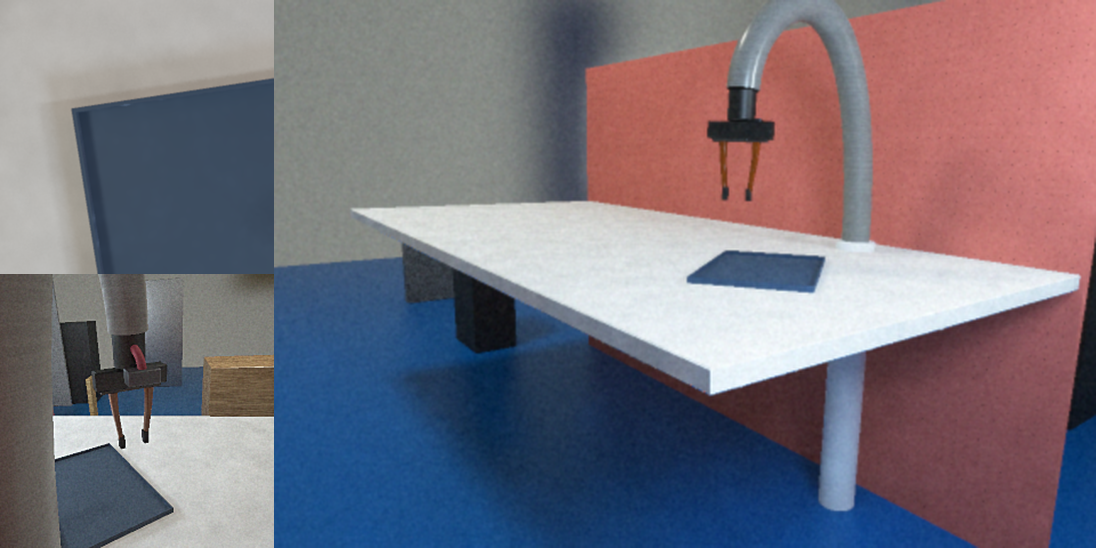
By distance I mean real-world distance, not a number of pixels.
distance point (233, 45) and point (101, 130)

about 9.5 centimetres

What depth does the camera see point (31, 32) at?

about 26.3 centimetres

How far off is point (27, 140) from whoever took this picture?

about 26.4 centimetres

What's the z-distance of point (101, 130) from the camera?

about 26.0 centimetres

